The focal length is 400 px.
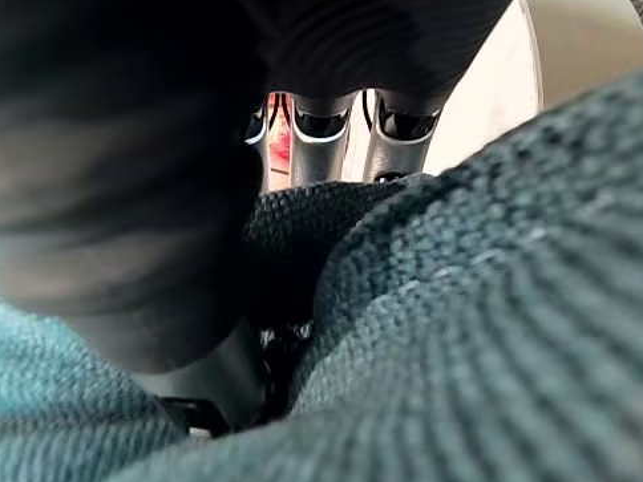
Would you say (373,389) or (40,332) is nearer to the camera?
(373,389)

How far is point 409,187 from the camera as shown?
0.070 metres

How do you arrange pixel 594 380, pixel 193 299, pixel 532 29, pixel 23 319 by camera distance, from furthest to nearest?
pixel 532 29 > pixel 23 319 > pixel 193 299 > pixel 594 380

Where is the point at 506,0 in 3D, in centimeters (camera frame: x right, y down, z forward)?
(3.3, -4.4, 7.7)

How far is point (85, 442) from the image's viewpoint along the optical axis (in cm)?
7.4

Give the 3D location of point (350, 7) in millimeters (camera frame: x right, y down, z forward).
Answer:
(5, -40, 69)

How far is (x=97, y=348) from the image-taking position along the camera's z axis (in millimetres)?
66

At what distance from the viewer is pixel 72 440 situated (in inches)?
2.93

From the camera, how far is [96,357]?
8.4 centimetres

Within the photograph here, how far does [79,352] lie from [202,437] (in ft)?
0.109

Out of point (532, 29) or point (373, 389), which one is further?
point (532, 29)

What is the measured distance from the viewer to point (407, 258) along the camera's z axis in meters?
0.066

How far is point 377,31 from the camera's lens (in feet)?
0.252

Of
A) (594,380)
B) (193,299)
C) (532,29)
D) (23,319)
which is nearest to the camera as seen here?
(594,380)

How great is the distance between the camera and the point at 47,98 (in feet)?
0.134

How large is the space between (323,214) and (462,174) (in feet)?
0.130

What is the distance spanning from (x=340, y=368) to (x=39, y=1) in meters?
0.062

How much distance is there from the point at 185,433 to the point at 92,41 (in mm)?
74

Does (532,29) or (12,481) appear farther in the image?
(532,29)

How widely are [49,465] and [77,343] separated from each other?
25 millimetres

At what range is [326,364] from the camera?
72 millimetres

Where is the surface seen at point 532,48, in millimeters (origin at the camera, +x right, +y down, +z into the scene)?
(167, -154, 340)

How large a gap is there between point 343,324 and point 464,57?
6.5 cm
